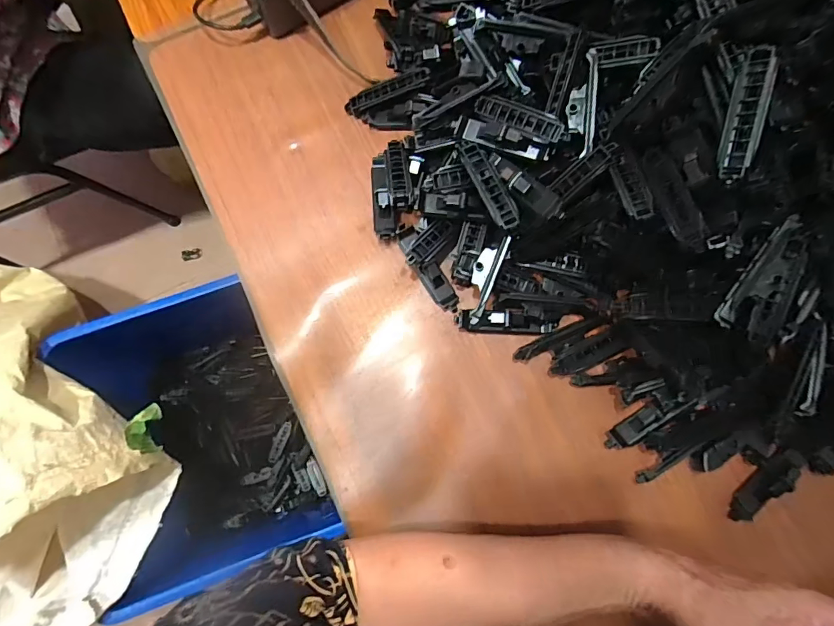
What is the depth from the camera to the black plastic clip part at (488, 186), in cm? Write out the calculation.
Edges: (464, 141), (513, 229)
Real size across the line of sight ≈ 7.7 cm
Size in pixels = √((513 − 464)² + (229 − 141)²) = 101 px
Focal length ≈ 440 px
Depth = focal length × real size ÷ size in pixels = 440 × 7.7 ÷ 101 = 33.5 cm
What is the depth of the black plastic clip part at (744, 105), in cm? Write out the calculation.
Edges: (763, 46), (730, 179)
Real size across the line of sight ≈ 8.2 cm
Size in pixels = √((763 − 730)² + (179 − 46)²) = 137 px
Depth = focal length × real size ÷ size in pixels = 440 × 8.2 ÷ 137 = 26.3 cm
